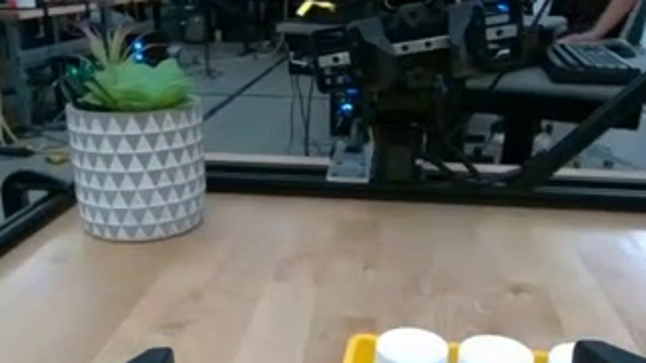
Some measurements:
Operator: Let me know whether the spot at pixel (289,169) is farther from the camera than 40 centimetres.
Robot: Yes.
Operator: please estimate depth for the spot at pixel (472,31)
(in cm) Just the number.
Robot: 57.6
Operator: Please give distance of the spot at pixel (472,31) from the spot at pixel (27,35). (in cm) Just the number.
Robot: 460.0
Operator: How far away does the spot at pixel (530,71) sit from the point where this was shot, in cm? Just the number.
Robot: 130.4
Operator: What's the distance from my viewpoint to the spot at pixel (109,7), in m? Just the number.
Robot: 4.290
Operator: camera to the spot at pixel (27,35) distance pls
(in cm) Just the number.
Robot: 453.9
